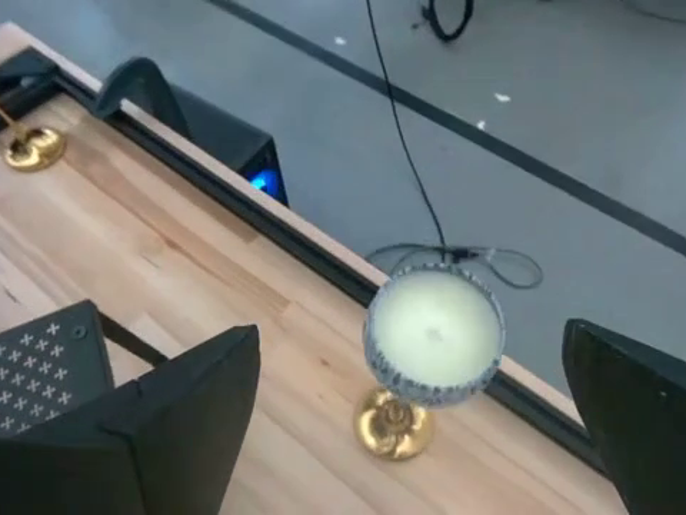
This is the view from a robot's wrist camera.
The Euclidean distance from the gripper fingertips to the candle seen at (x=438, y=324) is 9.4 centimetres.
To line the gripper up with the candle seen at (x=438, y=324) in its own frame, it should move 1.8 centimetres to the right and 4.1 centimetres down.
